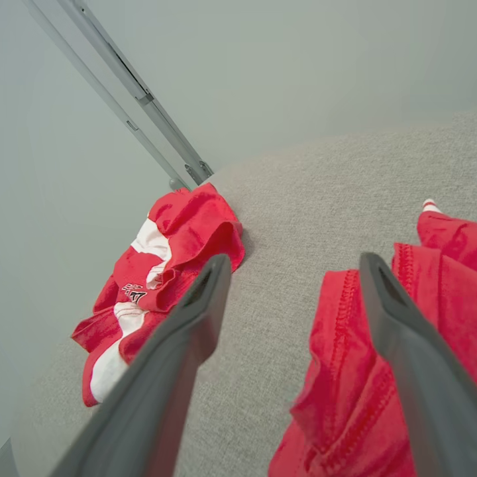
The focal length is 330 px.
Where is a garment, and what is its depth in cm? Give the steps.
Pixel: (190, 230)
Edges: (83, 346), (227, 204)
Apparent size = sqrt((227 - 83)^2 + (346 - 204)^2) = 202 px
Real size ≈ 20.8 cm
Depth = focal length * real size / apparent size = 330 * 20.8 / 202 = 34.0 cm
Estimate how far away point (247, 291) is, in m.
0.271
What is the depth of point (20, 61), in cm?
80.3
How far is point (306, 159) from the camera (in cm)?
41.2
